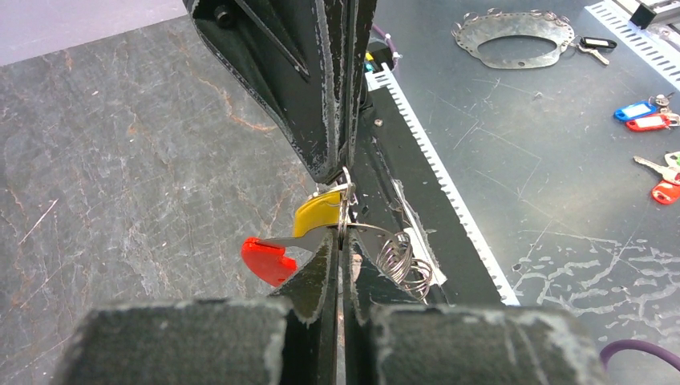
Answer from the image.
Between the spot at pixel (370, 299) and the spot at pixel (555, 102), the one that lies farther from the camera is the spot at pixel (555, 102).
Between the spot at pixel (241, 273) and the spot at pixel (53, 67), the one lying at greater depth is the spot at pixel (53, 67).
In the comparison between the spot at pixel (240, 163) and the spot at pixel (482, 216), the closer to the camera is the spot at pixel (482, 216).
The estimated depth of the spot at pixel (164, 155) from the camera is 48.7 cm.
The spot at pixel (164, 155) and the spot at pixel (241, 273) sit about 22.1 cm from each other.
